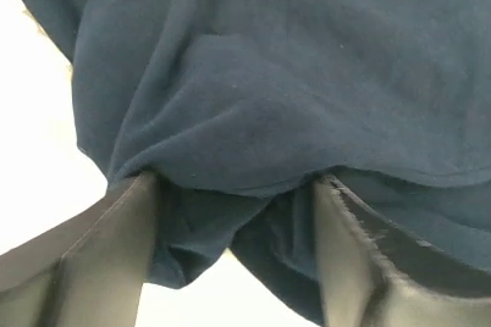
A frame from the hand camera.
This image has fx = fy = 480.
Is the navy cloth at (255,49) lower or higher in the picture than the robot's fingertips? Higher.
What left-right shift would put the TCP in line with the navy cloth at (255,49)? 0.7 centimeters to the right.
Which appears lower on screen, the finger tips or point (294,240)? Point (294,240).
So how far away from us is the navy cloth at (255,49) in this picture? 18.5 centimeters.
